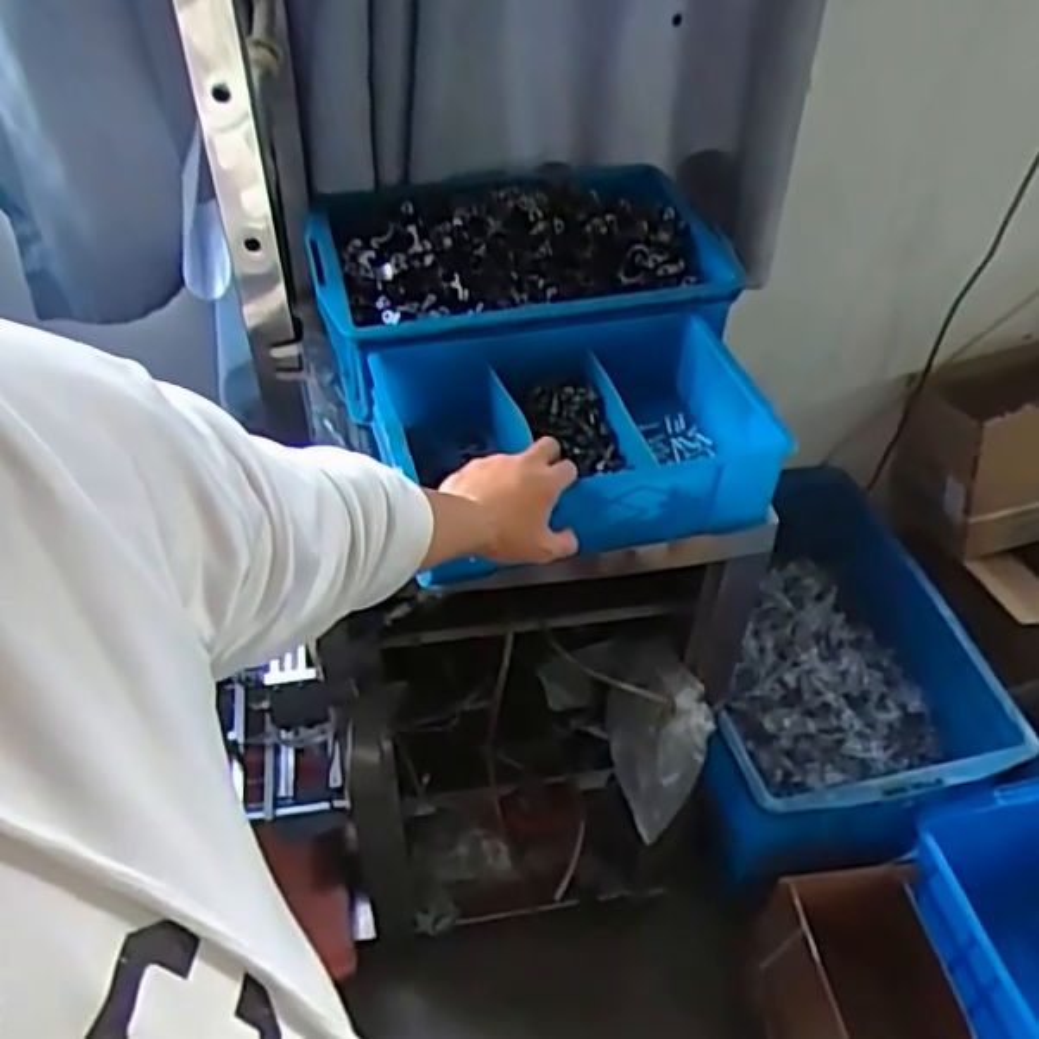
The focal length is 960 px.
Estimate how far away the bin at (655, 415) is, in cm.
90.7
